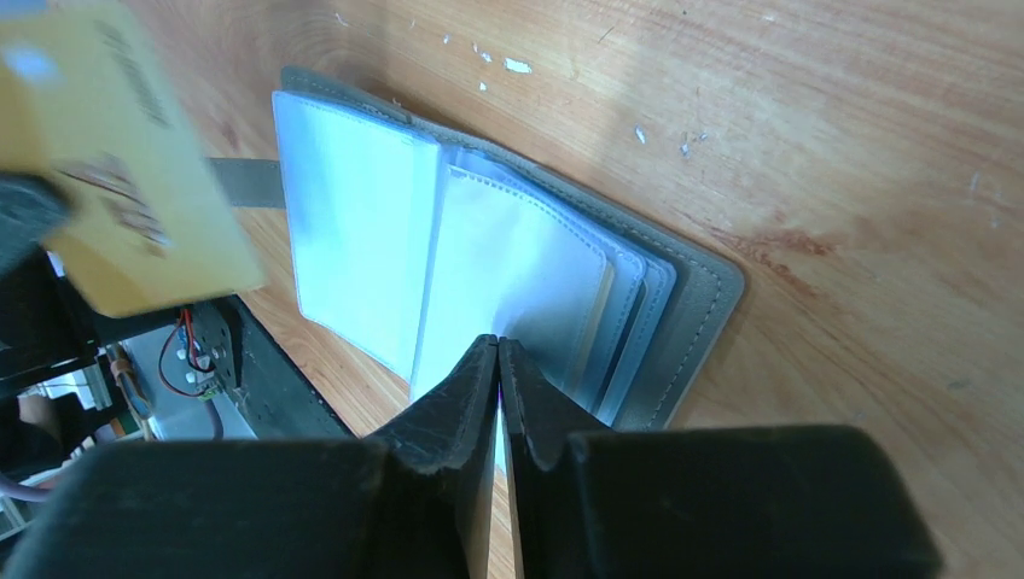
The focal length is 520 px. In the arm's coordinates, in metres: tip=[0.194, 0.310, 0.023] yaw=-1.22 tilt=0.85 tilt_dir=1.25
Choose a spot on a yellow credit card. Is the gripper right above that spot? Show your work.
Yellow credit card: pixel (151, 244)
Going straight down, the gripper lands at: (519, 331)
Offset right in the image ~ -0.084 m
Offset up in the image ~ 0.029 m
Image right, in the arm's axes = (cos(yaw), sin(yaw)) = (cos(-1.22), sin(-1.22)) = (0.344, -0.939)
Image up, in the arm's axes = (-sin(yaw), cos(yaw)) = (0.939, 0.344)
Move = offset right * image right + offset up * image up = -0.084 * (0.344, -0.939) + 0.029 * (0.939, 0.344) = (-0.002, 0.089) m
Target = tip + move = (0.194, 0.310) + (-0.002, 0.089) = (0.192, 0.399) m
Distance to move = sqrt((-0.002)**2 + 0.089**2) = 0.089 m
Lined up (within 0.02 m)? 0.089 >= 0.02, so no
